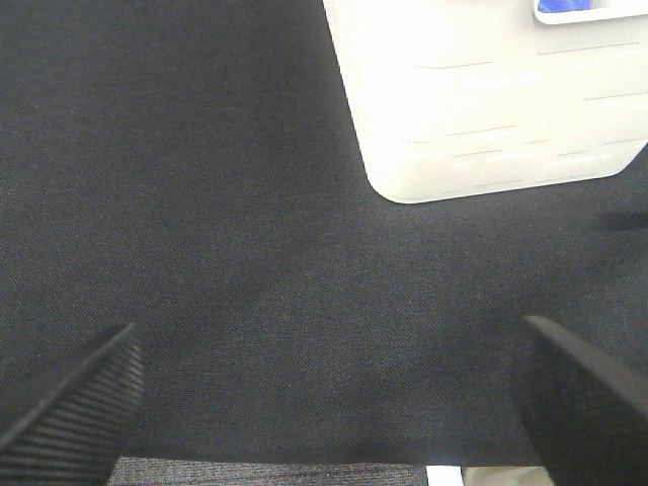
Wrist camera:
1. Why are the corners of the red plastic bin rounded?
The bin with the rounded corners is white, not red, and the photo doesn't show why it was shaped that way.
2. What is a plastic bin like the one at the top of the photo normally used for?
It is normally used for storing or carrying things.
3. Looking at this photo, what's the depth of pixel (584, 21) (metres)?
around 0.258 m
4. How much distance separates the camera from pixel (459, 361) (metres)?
around 0.339 m
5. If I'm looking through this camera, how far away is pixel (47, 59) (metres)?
around 0.512 m
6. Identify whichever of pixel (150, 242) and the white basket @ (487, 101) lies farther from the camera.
pixel (150, 242)
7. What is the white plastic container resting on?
A dark, fabric-like surface
